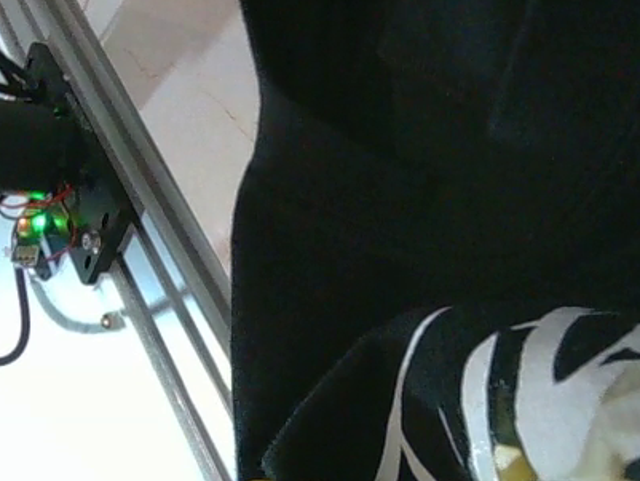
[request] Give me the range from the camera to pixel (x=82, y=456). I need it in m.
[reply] 0.408 m
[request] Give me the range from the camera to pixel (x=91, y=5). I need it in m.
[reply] 0.414 m
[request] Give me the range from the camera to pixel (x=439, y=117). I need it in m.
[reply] 0.201 m
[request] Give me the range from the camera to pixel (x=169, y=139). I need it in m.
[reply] 0.339 m
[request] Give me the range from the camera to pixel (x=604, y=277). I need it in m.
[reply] 0.162 m
